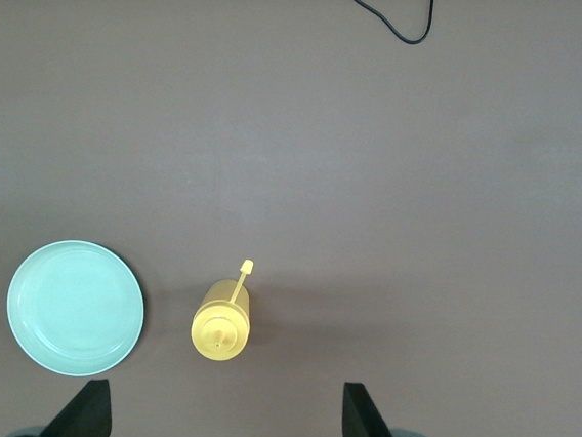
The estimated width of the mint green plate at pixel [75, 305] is 19 centimeters.
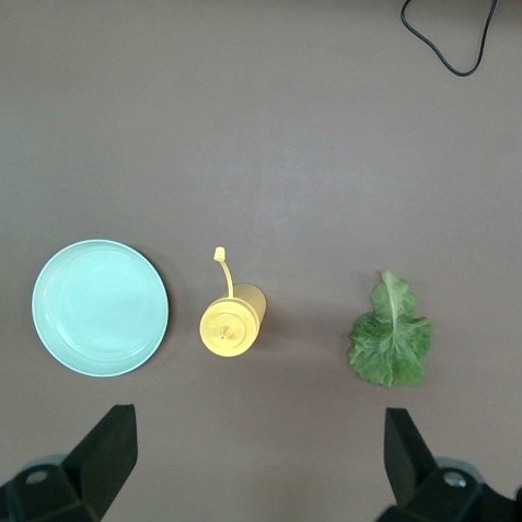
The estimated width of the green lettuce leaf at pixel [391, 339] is 11 centimeters.
